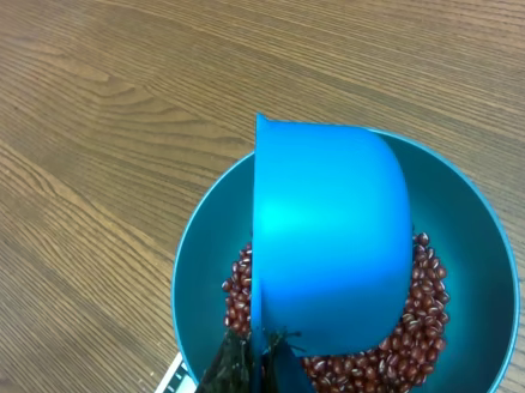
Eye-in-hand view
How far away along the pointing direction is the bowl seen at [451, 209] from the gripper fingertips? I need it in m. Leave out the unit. 0.12
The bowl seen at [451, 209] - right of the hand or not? yes
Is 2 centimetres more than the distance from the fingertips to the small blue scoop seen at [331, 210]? no
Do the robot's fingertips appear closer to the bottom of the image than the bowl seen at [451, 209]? yes
